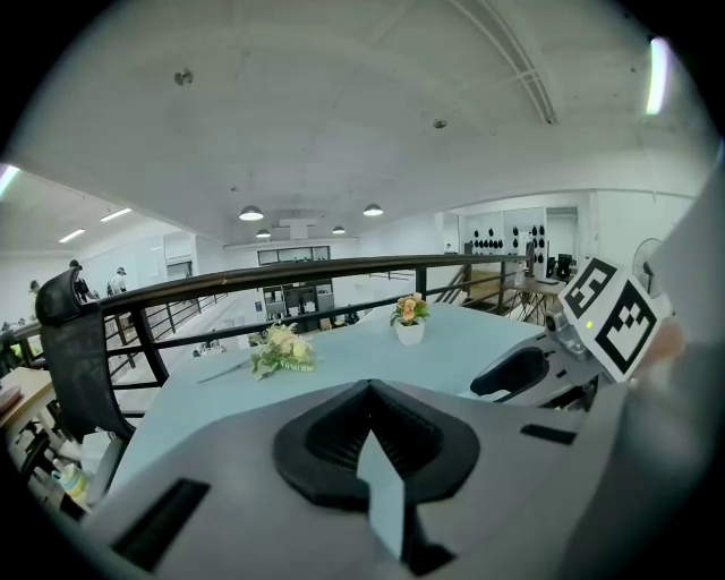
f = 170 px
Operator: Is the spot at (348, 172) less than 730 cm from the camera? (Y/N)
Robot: Y.
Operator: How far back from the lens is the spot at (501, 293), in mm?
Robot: Roughly 1644 mm.
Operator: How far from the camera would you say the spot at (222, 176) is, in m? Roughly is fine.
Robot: Roughly 2.55 m.
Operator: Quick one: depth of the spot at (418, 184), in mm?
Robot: Roughly 3644 mm.
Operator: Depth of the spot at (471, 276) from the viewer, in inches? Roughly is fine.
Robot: Roughly 139 in.
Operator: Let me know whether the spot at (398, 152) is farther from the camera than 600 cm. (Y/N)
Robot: N.
